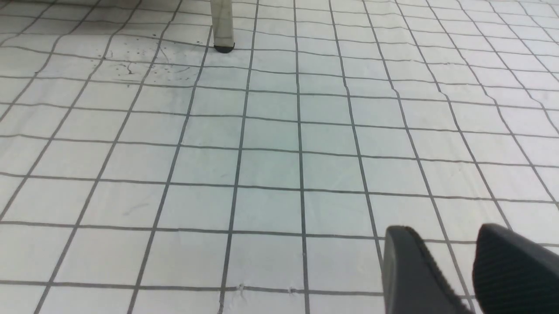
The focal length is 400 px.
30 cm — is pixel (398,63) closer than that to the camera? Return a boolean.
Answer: False
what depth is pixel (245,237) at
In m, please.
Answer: 0.259
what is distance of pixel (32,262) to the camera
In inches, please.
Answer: 9.3
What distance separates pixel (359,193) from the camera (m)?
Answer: 0.294
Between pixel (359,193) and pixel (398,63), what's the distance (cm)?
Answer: 20.1
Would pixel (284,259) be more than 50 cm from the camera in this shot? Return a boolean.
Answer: False
